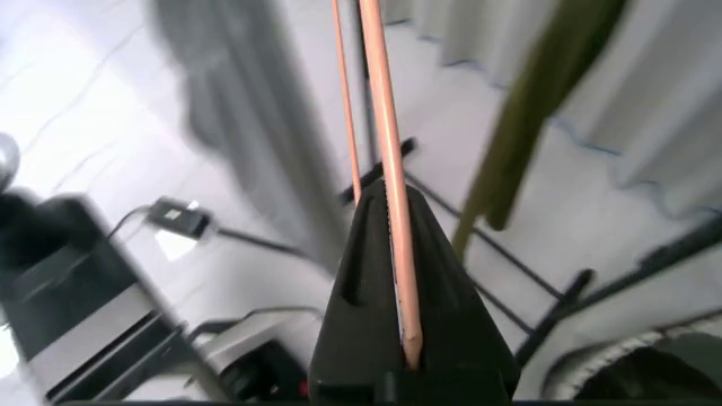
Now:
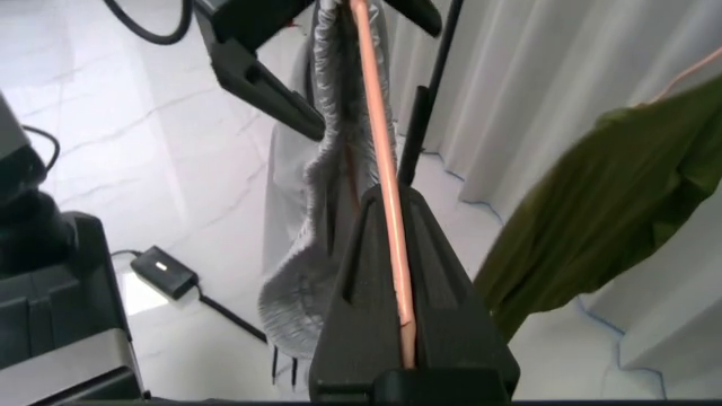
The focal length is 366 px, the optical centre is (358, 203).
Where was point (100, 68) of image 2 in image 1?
[28, 29]
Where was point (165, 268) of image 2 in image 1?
[177, 215]
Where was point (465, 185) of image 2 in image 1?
[442, 48]
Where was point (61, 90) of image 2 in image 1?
[2, 68]
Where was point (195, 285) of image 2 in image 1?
[210, 222]
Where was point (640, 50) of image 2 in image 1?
out of view
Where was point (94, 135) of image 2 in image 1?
[58, 107]
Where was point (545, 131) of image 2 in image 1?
out of view
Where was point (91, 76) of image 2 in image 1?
[24, 42]
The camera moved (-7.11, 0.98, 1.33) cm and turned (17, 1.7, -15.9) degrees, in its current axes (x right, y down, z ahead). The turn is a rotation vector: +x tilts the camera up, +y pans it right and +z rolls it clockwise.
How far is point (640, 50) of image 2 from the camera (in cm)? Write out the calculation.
In image 1: out of view, so can't triangulate
Depth ≈ 94.5 cm
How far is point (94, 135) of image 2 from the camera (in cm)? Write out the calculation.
In image 1: (58, 107)
Lens distortion: small
Without the rotation = (58, 107) rotated by (-17, -1.7, 15.9) degrees = (81, 139)
Parallax in x = 81 - 94 = -13 px
Pixels from centre = 81 - 358 = -277 px
Depth = (focal length * move right - pixels from centre * move ahead) / parallax = (366 * (-7.11) - (-277) * 1.33) / (-13) = (-2602.26 - (-368.41)) / (-13) = -2233.85 / (-13) = 171.8 cm
